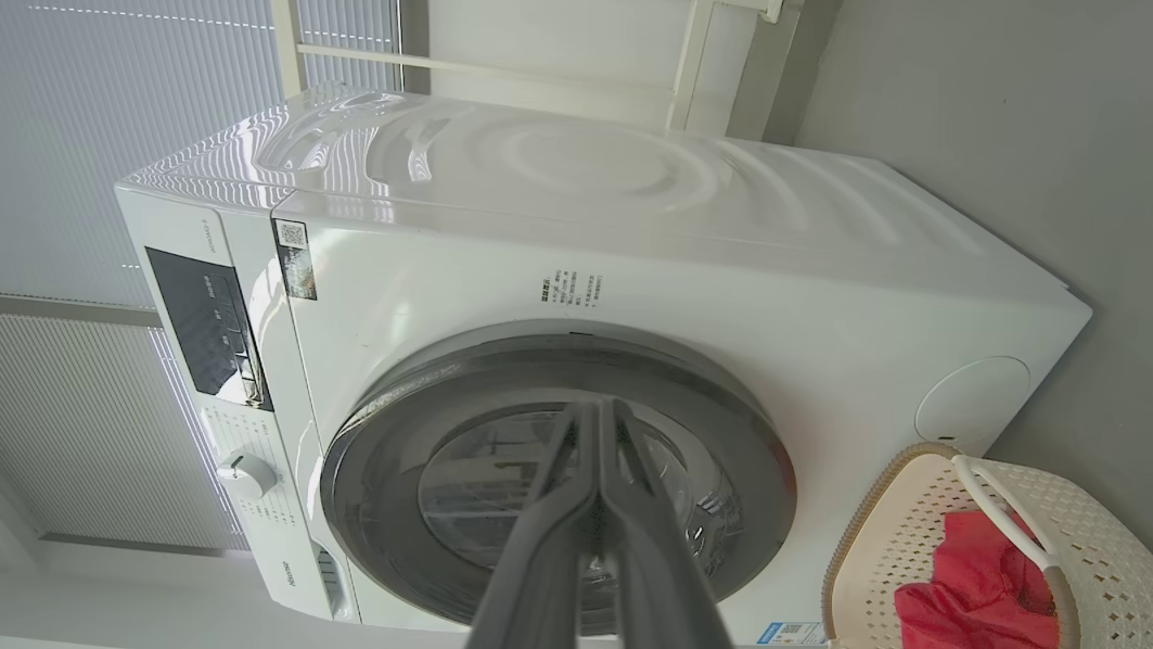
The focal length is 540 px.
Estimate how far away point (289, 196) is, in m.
0.419
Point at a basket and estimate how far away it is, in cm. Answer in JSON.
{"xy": [1118, 598], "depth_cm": 31.5}
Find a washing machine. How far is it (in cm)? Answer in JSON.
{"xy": [438, 265], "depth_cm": 41.5}
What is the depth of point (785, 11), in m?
1.008
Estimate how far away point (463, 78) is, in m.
1.160
